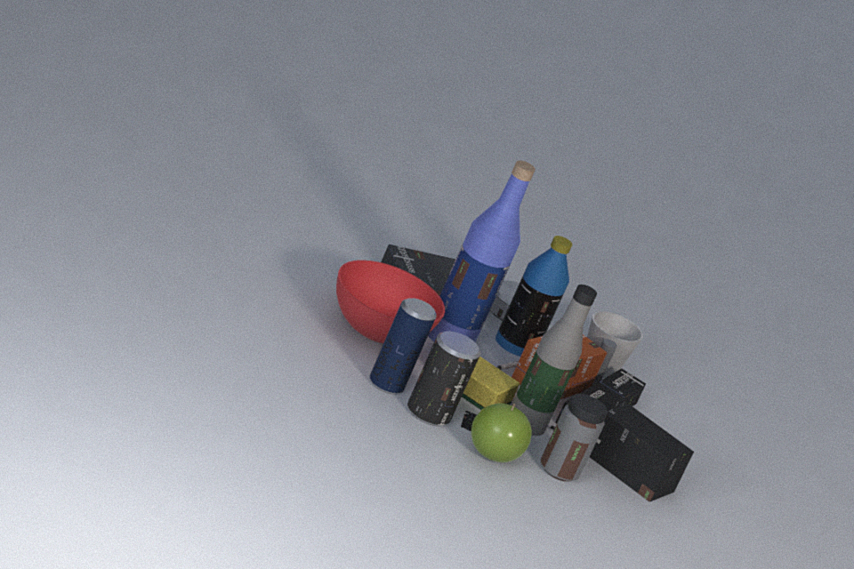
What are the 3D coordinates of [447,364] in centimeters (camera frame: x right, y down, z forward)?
(2.8, 11.0, 456.5)

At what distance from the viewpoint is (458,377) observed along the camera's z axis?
4.575 metres

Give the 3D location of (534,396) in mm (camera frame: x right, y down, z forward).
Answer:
(152, 158, 4671)

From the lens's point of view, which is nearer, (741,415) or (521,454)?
(521,454)

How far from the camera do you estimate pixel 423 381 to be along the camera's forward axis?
459.3 centimetres

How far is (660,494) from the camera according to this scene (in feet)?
15.334

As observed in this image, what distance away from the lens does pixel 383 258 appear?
196.29 inches

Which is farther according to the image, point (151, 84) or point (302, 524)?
point (151, 84)

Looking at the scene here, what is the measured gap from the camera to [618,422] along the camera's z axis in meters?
4.668

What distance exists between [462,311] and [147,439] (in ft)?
2.233

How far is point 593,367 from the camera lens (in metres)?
4.849

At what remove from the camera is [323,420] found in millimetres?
4510

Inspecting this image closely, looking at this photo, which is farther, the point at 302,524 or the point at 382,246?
the point at 382,246

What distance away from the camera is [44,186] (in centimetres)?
479.8

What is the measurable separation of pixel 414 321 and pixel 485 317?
0.262 metres

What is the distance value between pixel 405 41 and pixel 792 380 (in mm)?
1037

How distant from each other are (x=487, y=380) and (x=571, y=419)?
0.185m
